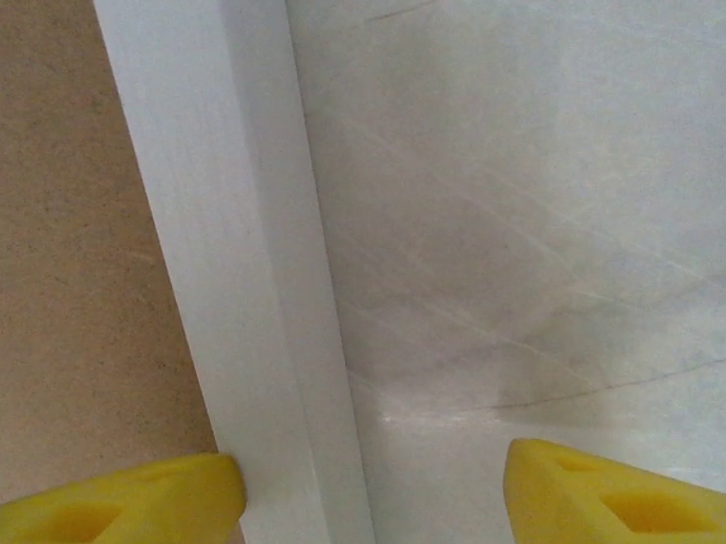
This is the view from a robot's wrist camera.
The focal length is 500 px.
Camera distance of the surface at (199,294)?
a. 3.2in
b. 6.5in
a
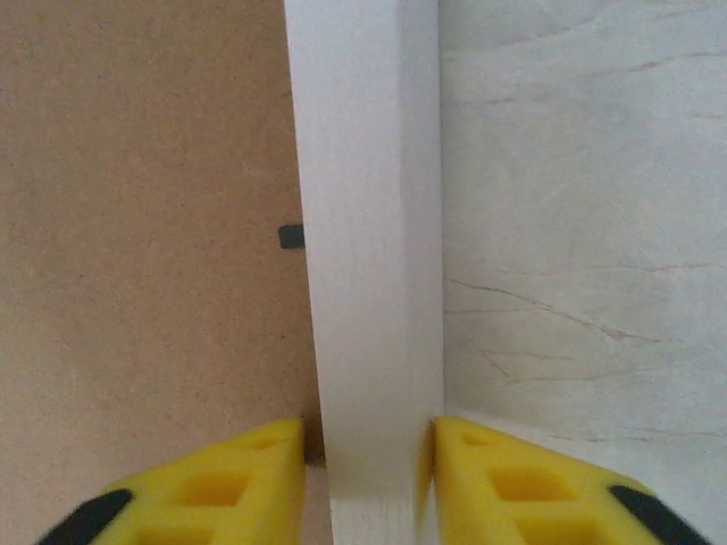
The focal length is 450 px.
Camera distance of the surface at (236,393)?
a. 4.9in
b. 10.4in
a
